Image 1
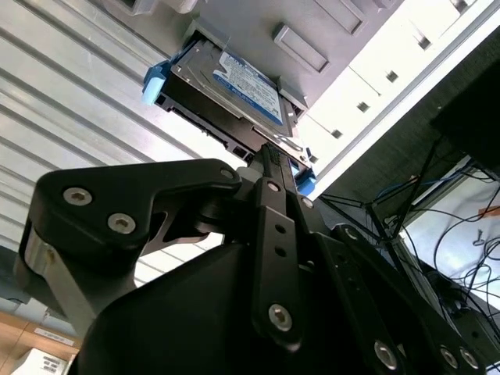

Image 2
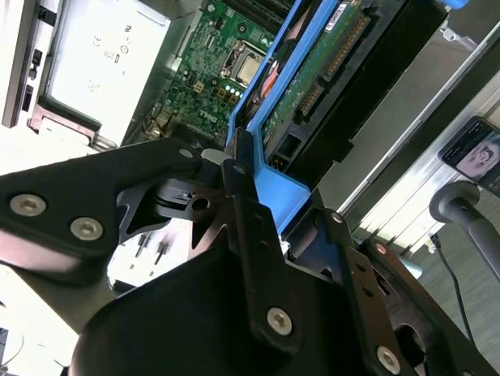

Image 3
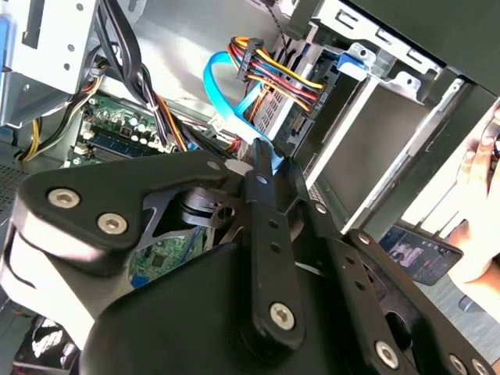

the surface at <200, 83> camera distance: 12.8 in
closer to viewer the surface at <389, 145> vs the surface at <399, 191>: the surface at <399, 191>
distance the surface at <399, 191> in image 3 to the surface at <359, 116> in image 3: 4.8 in
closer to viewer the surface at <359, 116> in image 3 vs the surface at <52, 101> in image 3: the surface at <52, 101> in image 3
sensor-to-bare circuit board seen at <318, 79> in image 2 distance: 4.8 in
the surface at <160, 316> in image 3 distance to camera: 2.4 in
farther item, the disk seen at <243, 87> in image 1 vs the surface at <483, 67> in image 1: the surface at <483, 67> in image 1
